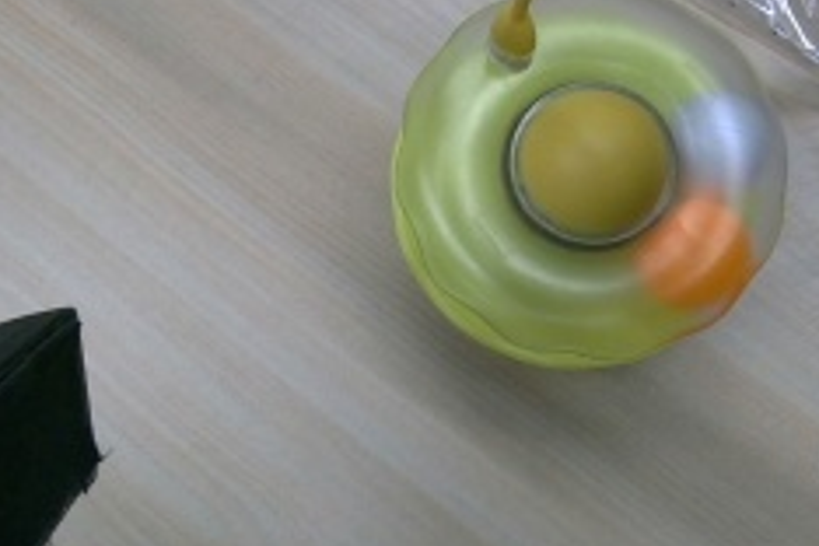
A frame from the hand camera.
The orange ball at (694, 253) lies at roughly 15.7 cm from the camera.
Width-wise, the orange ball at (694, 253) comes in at 2.3 cm.
